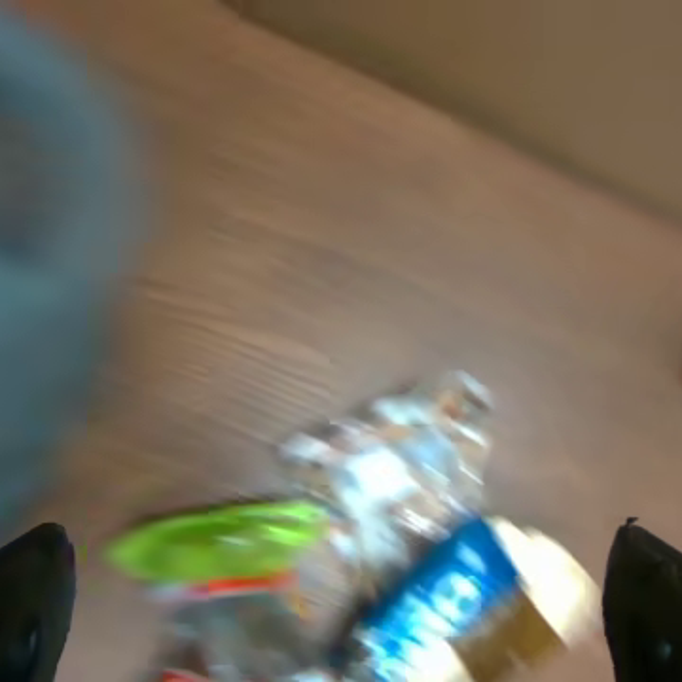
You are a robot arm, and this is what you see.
Is the Oreo pack seen at column 453, row 588 left or right of the robot hand? Answer: I'm going with right.
Given the wrist camera frame, should the end effector be moved up or down to point directly at the Oreo pack seen at column 453, row 588? Answer: Nudge it down.
What is the depth value of the Oreo pack seen at column 453, row 588? Round it. Answer: Around 17 in.
